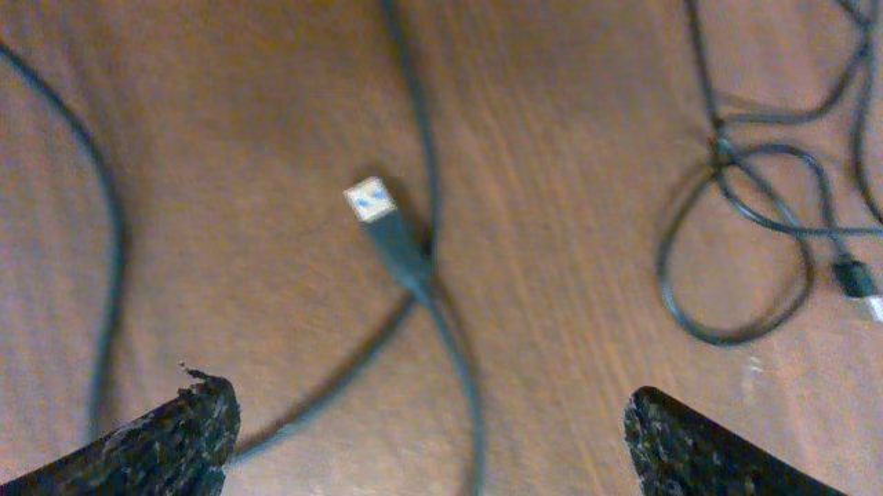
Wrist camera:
Query: In a straight line, how far is the small plug at (850, 270) from the fingertips in millimetres? Return JSON.
Result: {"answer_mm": 227}
